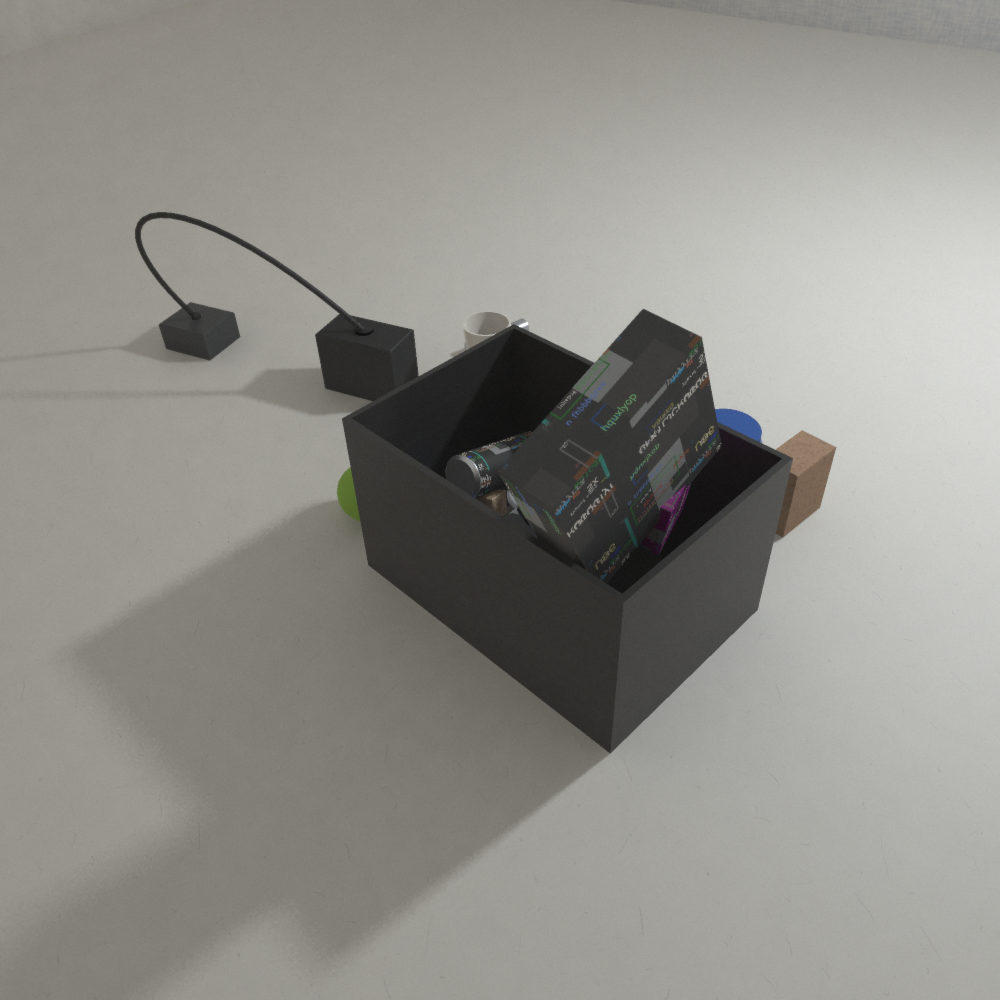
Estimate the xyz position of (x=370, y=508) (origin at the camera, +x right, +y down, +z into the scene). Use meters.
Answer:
(-0.145, 0.010, 1.016)

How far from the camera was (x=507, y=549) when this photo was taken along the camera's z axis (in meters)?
0.84

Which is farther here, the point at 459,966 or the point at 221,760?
the point at 221,760

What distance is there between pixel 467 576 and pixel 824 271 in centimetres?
104.7

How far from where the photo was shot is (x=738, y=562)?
908 millimetres

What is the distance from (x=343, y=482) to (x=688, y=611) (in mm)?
471

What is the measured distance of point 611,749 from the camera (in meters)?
0.89

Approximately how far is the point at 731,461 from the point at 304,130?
1.74 meters

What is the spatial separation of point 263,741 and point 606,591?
0.40 metres

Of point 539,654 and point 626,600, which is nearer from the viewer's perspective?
point 626,600

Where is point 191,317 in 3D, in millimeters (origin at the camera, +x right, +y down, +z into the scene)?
(-497, -294, 1463)

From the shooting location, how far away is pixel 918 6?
2603 mm

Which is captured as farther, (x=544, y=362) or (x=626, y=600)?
(x=544, y=362)

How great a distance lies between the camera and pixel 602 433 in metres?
0.72

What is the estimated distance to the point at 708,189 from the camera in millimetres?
1906

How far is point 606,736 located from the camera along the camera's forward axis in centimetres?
88.3

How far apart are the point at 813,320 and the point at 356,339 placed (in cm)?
75.1

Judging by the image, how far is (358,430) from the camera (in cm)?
94.2

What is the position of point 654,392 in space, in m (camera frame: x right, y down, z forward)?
(0.124, -0.086, 0.729)

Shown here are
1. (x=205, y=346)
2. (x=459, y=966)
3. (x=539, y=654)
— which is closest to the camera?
(x=459, y=966)

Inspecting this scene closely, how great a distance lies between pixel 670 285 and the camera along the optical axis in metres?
1.60

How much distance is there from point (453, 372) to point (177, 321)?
0.64 metres

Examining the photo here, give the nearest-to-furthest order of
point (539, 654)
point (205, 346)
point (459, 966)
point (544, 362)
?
point (459, 966)
point (539, 654)
point (544, 362)
point (205, 346)
